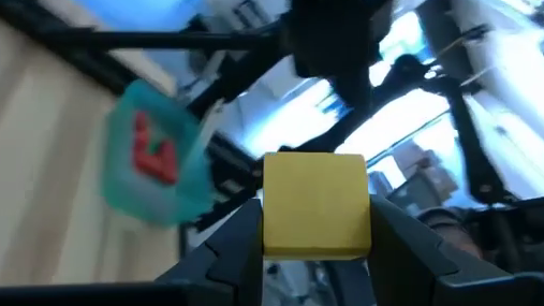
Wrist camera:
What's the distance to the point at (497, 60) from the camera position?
~152.3 in.
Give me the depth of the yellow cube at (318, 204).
~4.0 in.
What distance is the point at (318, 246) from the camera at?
~3.8 in.
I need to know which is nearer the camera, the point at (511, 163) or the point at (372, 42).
The point at (372, 42).
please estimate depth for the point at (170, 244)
~17.7 in.
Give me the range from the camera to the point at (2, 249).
~11.4 in.
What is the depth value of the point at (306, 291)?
~83.2 in.
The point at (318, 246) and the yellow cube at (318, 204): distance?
~0.5 in.
